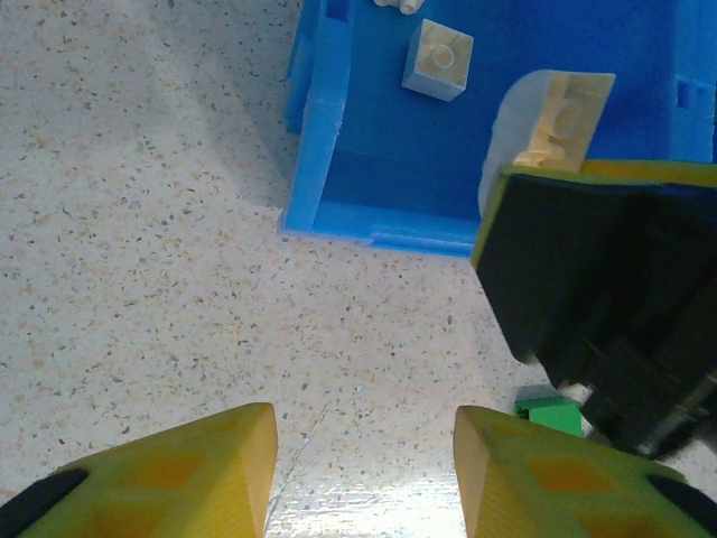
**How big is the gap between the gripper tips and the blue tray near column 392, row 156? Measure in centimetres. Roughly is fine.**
Around 19 cm, I'd say.

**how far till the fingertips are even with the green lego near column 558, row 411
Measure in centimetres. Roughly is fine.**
13 cm in the pointing direction.

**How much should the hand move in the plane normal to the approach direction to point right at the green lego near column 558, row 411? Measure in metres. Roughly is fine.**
In gripper coordinates, pointing the fingers straight at the green lego near column 558, row 411 calls for a shift of 0.12 m to the right and 0.13 m down.

